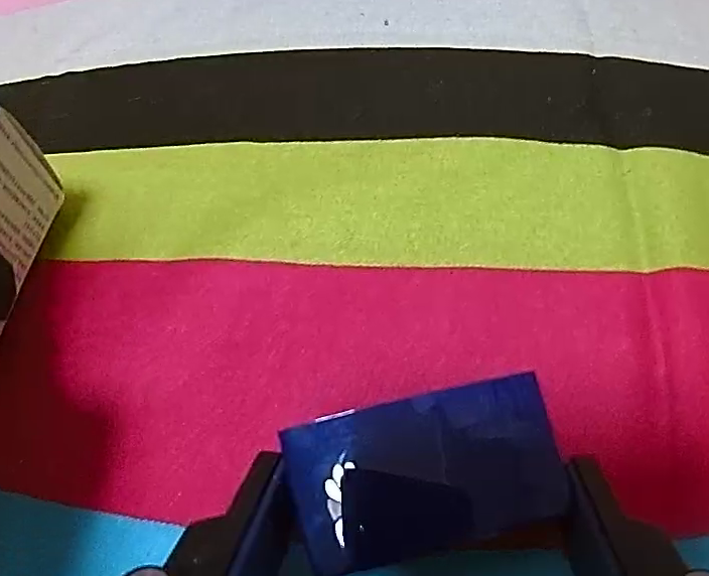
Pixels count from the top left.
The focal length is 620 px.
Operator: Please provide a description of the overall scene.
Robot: A dark gripper holds a glossy, dark blue rectangular object above a fabric with broad, multicoloured stripes. Part of a pale object bearing printed text is visible at the left edge of the view.
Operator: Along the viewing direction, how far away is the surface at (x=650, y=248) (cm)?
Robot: 14.8 centimetres
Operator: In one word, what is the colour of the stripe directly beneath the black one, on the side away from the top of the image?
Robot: Green
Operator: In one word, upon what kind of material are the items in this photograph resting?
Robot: Fabric
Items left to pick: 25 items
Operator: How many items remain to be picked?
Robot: 25 items
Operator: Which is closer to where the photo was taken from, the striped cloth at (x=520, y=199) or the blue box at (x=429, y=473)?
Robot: the blue box
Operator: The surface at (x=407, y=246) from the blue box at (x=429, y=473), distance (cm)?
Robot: 6.9 centimetres
